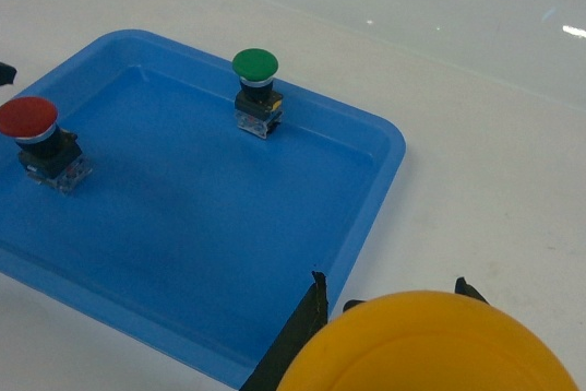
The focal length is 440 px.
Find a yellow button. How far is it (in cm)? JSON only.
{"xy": [429, 380], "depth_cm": 6.3}
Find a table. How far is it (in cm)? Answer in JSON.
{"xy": [538, 178], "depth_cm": 43.4}
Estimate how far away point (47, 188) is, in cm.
35.4
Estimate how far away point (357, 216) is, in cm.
34.1
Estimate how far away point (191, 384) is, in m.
0.280
